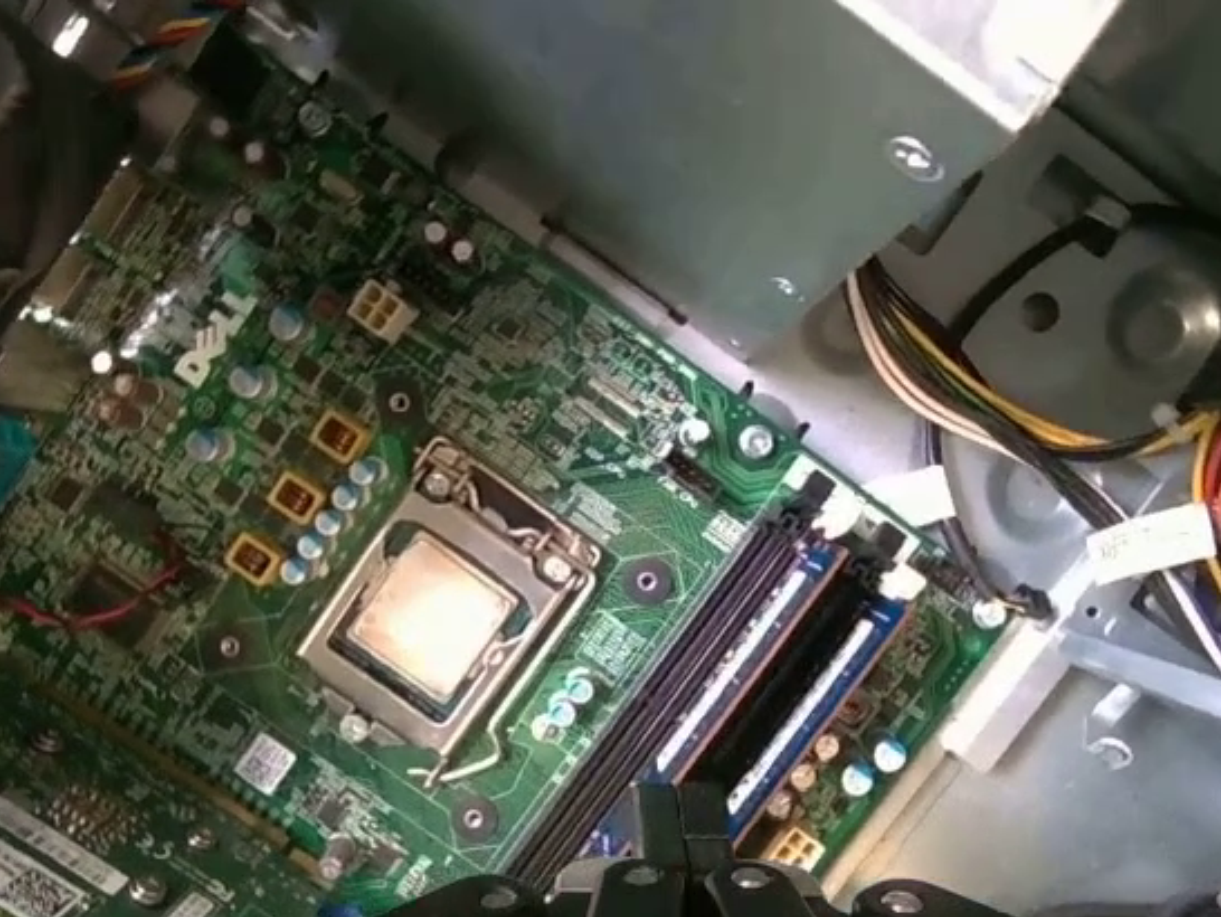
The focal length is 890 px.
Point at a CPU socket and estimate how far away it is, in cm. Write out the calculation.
Pixel: (472, 582)
Endpoints: (372, 719), (526, 494)
Size in the image = sqrt((526 - 372)**2 + (719 - 494)**2) = 273 px
Real size ~ 6.8 cm
Depth = focal length * real size / size in the image = 890 * 6.8 / 273 = 22.2 cm
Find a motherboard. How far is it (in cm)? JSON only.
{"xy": [383, 558], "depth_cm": 21.6}
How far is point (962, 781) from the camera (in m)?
0.241
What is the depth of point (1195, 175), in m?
0.213
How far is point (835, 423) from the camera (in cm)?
22.7
